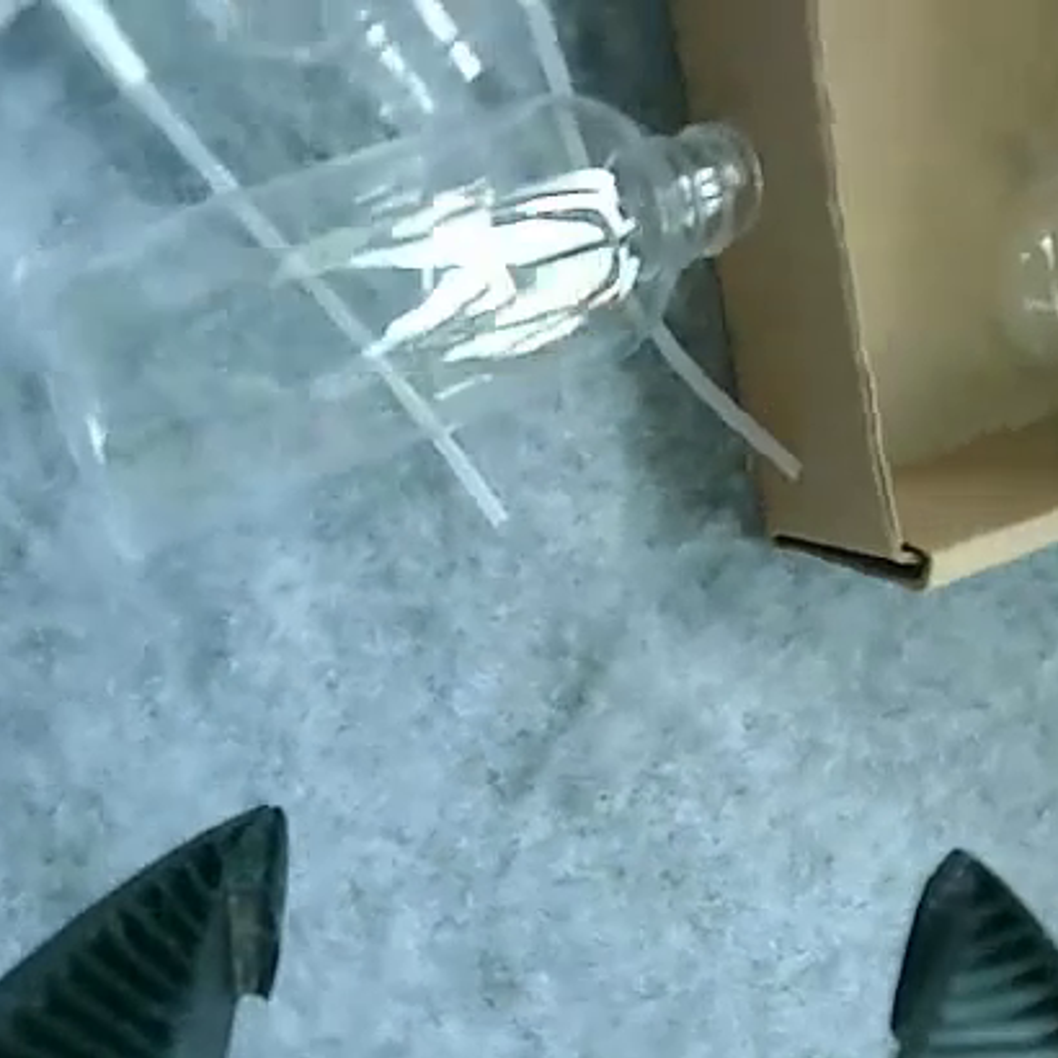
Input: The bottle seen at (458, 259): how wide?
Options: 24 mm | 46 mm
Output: 46 mm
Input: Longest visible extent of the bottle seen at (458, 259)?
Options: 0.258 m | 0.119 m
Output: 0.119 m
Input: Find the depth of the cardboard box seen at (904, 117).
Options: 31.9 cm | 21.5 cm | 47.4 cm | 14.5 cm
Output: 21.5 cm
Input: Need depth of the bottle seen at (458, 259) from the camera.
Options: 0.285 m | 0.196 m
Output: 0.196 m
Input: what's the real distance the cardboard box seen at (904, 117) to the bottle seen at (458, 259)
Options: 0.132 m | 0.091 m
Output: 0.091 m
